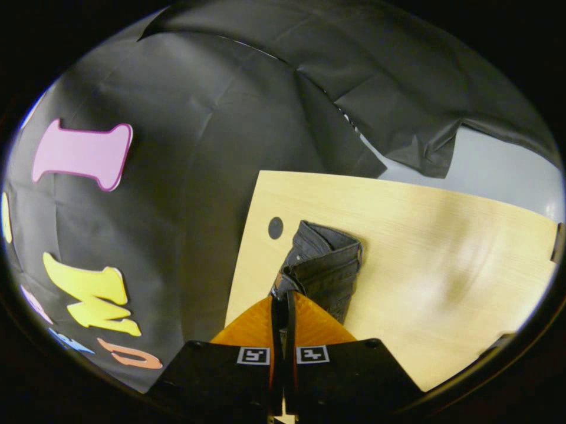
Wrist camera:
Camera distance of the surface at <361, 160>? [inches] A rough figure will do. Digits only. 32
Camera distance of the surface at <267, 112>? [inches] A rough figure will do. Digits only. 18
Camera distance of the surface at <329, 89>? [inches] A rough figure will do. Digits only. 20
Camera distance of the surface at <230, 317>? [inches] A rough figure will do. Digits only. 19
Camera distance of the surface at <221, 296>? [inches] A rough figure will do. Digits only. 18
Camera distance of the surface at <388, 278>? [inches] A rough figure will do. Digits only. 8
